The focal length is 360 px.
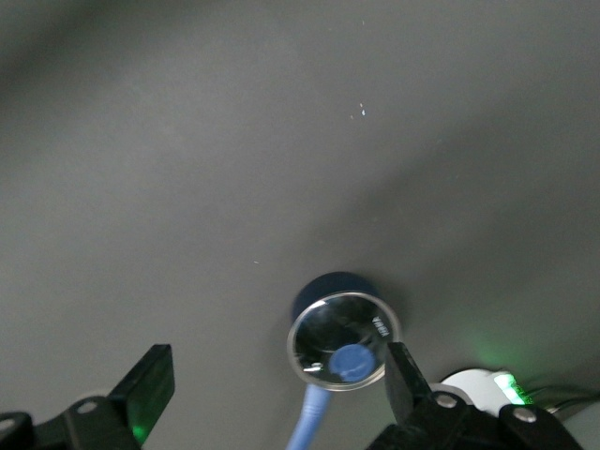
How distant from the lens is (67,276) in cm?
57.2

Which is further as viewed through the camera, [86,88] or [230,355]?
[230,355]

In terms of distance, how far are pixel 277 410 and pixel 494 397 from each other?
390mm

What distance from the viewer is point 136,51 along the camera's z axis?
490 mm

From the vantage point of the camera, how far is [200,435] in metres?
0.678

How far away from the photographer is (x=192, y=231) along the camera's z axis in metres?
0.567

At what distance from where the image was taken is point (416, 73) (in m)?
0.526

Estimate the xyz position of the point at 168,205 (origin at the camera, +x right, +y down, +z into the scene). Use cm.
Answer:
(-20.5, -3.5, 55.3)

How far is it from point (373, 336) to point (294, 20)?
467mm

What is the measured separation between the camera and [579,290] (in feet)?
2.137

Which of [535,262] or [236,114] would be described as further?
[535,262]

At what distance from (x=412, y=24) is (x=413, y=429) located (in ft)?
1.808

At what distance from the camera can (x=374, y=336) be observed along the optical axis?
550 millimetres

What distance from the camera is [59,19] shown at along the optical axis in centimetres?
47.3

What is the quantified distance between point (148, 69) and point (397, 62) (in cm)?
35.0

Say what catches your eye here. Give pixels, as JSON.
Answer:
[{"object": "saucepan", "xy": [338, 339]}]

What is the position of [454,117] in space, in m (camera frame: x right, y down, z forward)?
(0.230, -0.169, 0.549)

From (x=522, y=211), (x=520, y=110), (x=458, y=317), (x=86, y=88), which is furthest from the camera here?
(x=458, y=317)
